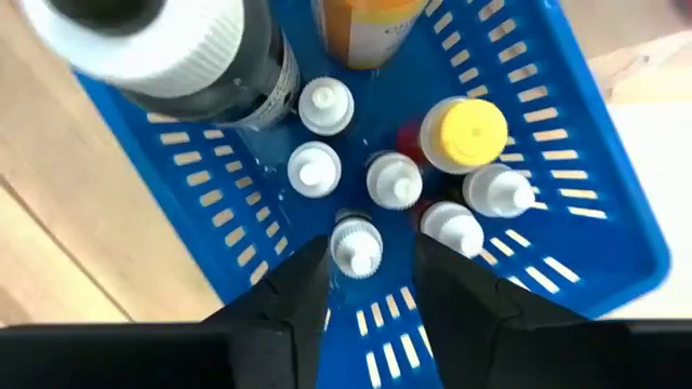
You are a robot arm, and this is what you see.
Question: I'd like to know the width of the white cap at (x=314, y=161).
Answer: Approximately 1.6 cm

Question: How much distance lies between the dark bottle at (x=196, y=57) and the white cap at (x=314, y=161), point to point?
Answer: Approximately 5.5 cm

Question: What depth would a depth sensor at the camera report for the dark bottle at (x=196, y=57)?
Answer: Approximately 5.2 cm

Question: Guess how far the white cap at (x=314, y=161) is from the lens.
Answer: Approximately 10.4 cm

